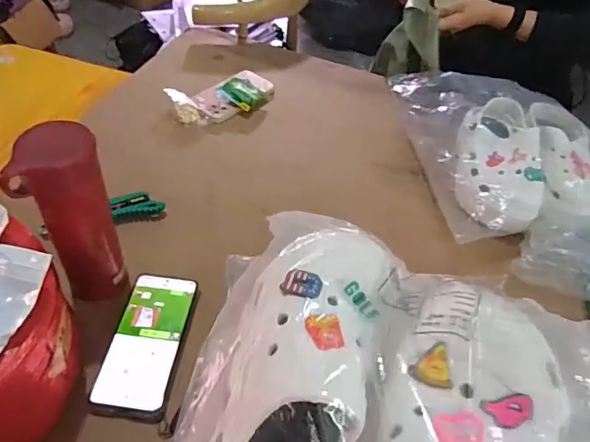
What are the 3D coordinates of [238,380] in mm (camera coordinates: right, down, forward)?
(-35, 100, 304)

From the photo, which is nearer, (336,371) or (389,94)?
(336,371)

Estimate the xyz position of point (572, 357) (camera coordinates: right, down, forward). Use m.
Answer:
(0.173, 0.085, 0.300)

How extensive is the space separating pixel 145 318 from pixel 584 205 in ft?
1.999

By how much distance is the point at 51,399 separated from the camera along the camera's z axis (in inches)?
17.66

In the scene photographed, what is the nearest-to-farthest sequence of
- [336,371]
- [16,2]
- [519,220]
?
[336,371] < [519,220] < [16,2]

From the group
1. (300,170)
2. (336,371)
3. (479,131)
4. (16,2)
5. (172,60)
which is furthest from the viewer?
(16,2)

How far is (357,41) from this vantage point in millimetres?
2509

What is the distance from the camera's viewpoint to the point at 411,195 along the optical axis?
30.95 inches

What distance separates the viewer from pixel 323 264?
33.0 centimetres

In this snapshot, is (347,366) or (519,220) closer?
(347,366)

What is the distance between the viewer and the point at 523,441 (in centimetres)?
27.4

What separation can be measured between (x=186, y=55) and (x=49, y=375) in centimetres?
73.0

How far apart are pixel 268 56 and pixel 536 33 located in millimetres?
643

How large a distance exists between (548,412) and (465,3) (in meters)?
0.894

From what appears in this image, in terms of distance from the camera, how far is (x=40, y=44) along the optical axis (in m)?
1.994

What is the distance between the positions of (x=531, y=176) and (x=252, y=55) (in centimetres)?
61.4

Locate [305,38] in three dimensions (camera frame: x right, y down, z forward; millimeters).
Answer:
(56, -962, 2480)

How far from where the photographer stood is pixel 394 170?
2.667ft

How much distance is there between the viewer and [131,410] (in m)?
0.491

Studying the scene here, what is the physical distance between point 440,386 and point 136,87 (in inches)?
31.07

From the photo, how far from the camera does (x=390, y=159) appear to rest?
82.3 cm

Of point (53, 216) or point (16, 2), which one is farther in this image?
point (16, 2)
